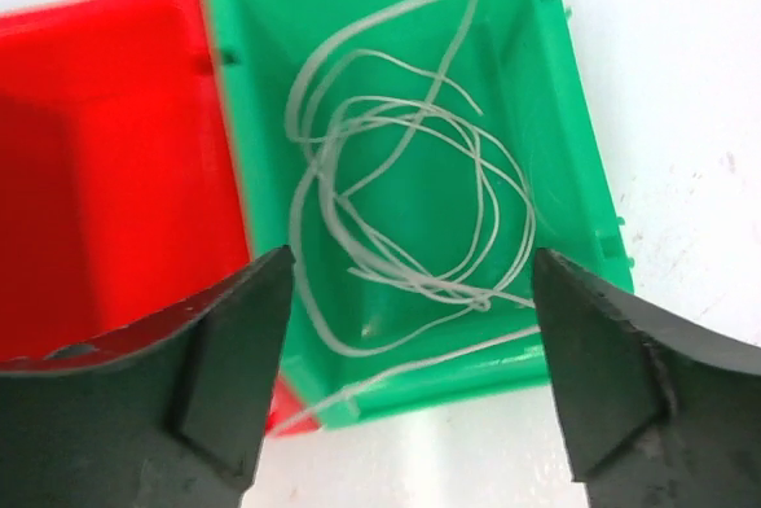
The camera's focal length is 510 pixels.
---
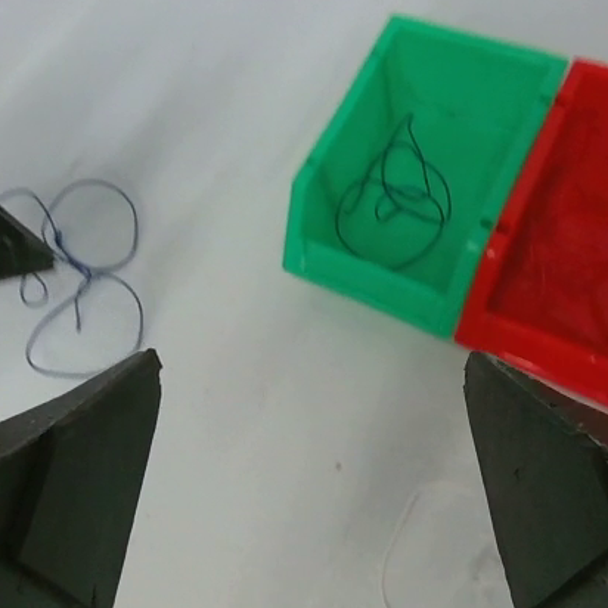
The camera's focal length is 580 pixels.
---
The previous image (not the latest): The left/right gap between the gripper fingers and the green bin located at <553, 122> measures 2.1 inches right.
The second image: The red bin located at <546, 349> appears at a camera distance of 12.6 inches.
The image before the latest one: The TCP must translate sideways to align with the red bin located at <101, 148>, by 5.9 inches left.
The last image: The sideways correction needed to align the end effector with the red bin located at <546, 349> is 5.1 inches right.
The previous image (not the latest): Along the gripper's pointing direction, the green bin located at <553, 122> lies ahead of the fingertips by 2.0 inches.
